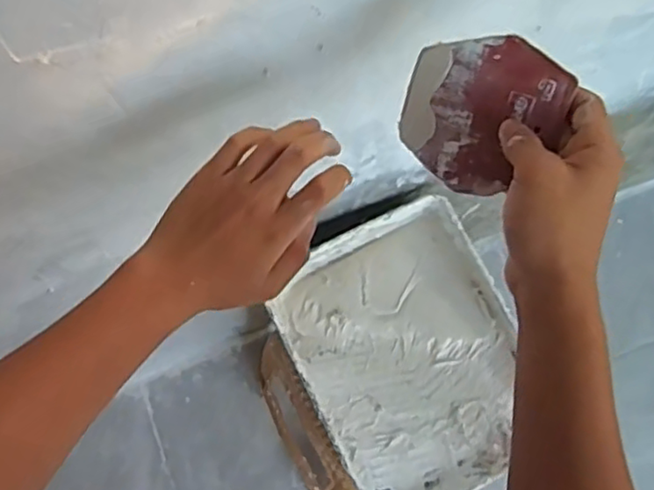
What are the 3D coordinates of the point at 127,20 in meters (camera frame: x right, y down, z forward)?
(-0.119, -0.133, 0.395)

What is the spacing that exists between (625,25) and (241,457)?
972 mm

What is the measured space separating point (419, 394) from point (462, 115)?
490mm

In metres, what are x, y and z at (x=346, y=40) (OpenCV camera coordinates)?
(0.014, -0.153, 0.500)

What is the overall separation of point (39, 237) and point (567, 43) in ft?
1.76

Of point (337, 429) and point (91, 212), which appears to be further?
point (337, 429)

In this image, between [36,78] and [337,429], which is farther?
[337,429]

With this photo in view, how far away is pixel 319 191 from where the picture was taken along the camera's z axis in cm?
40.2

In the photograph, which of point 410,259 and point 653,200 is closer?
point 410,259

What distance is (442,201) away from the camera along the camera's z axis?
0.86m

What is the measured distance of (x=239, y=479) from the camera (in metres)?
1.23

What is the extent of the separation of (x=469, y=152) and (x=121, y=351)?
0.25 metres

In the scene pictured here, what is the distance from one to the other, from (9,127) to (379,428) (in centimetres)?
56.1

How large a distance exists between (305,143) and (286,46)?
0.344 feet

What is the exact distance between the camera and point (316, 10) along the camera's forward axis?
1.494 ft

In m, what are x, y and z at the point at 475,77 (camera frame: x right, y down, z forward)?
(0.092, -0.103, 0.415)

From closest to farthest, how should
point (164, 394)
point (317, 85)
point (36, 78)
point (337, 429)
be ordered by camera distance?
point (36, 78), point (317, 85), point (337, 429), point (164, 394)

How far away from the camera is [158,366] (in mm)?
1276

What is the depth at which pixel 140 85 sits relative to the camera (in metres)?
0.45

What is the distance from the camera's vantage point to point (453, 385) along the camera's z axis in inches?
32.79

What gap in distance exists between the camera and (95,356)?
14.27 inches

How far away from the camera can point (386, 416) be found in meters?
0.82

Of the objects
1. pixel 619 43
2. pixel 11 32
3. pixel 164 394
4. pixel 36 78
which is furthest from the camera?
pixel 164 394
